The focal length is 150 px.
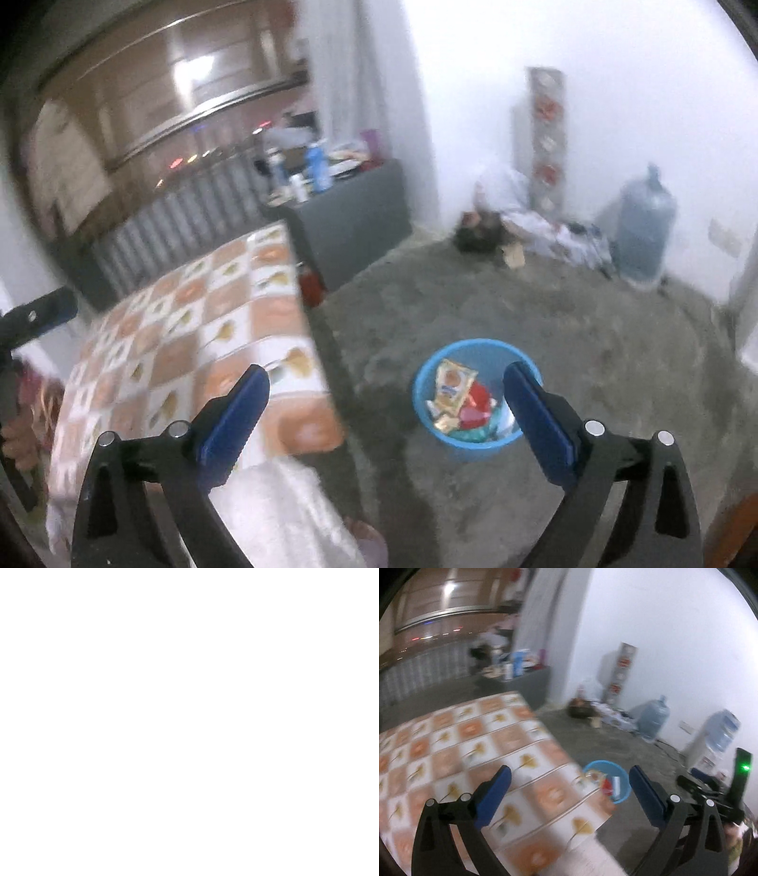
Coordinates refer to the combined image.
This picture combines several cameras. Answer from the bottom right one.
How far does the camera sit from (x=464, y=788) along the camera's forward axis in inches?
9.65

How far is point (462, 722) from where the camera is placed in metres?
0.398

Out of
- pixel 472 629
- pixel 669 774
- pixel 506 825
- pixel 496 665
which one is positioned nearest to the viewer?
pixel 506 825

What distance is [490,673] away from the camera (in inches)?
36.99

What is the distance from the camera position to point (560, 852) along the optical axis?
194mm

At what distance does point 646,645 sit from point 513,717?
1455 mm

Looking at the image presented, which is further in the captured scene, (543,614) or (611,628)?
(611,628)

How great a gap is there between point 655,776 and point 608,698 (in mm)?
942

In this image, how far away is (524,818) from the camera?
23.6 cm

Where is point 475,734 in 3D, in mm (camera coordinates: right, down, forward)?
(-278, 19, 374)

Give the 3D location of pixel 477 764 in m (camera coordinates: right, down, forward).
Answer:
(-0.224, 0.090, 0.304)

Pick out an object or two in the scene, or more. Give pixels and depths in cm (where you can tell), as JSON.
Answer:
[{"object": "basin", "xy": [620, 799], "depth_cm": 60.5}, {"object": "green light", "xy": [745, 768]}, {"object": "checked tablecloth", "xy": [473, 745], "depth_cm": 34.3}, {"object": "dispenser", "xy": [720, 734]}]

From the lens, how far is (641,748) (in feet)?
4.124

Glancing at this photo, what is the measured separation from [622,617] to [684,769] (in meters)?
1.768

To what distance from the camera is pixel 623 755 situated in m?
1.143

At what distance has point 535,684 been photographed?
1177 mm

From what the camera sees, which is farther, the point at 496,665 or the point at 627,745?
the point at 627,745

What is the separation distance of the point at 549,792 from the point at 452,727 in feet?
1.233
